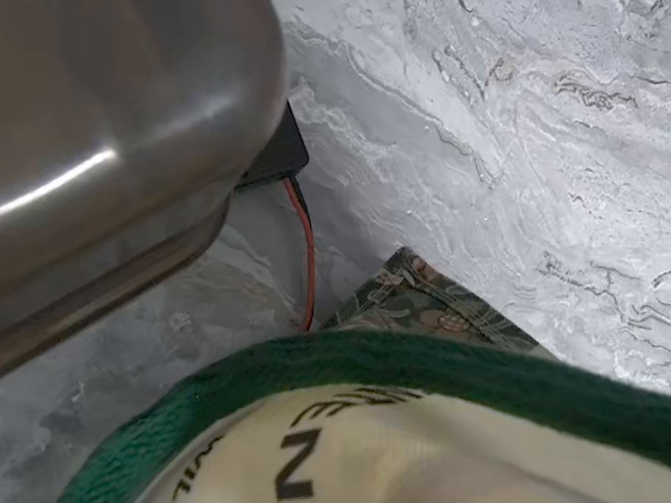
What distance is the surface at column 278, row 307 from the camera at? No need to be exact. 32 centimeters
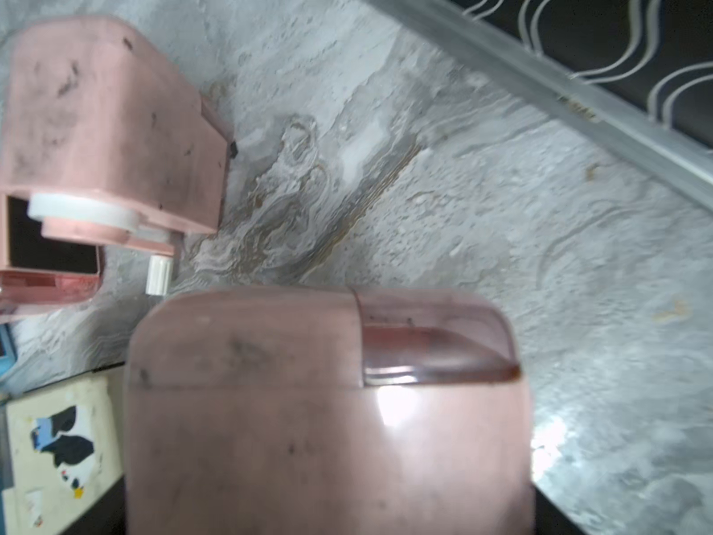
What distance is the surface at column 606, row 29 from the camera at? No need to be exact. 16 centimeters
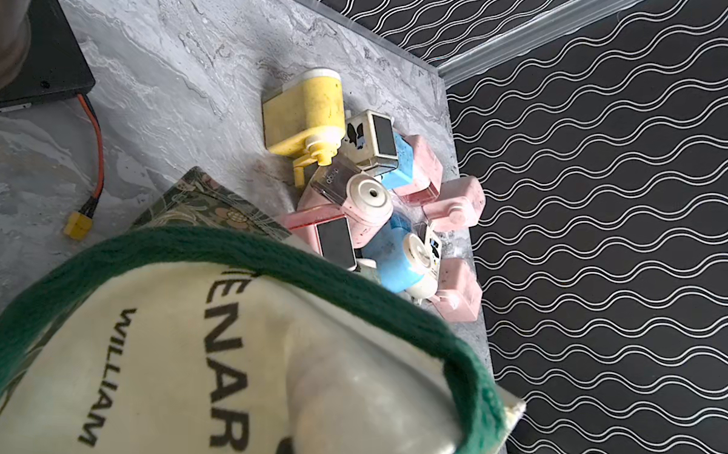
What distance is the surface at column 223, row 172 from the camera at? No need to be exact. 37 centimeters
